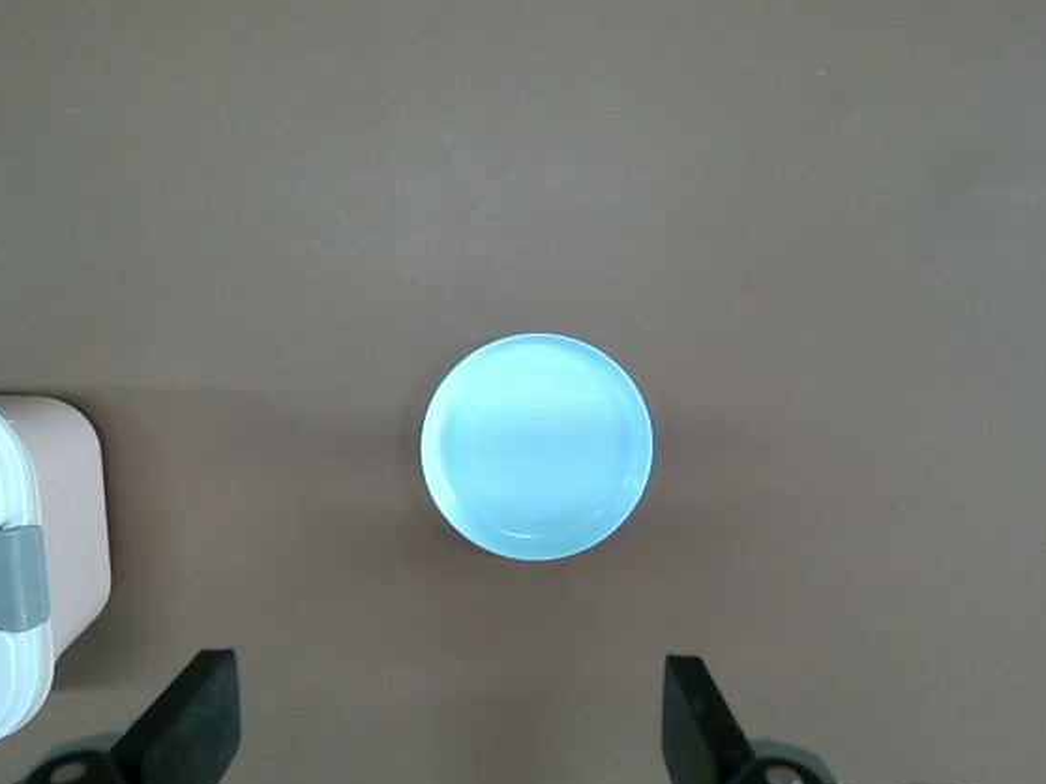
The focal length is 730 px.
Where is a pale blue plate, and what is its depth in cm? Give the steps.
Location: (535, 434)
Endpoints: (422, 447), (651, 447)
Apparent span = 651 - 422 = 229 px
Actual span ≈ 18.1 cm
Distance = focal length · actual span / apparent span = 730 · 18.1 / 229 = 57.7 cm
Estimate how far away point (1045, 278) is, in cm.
57.9
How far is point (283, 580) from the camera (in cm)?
60.6
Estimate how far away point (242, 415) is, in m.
0.58
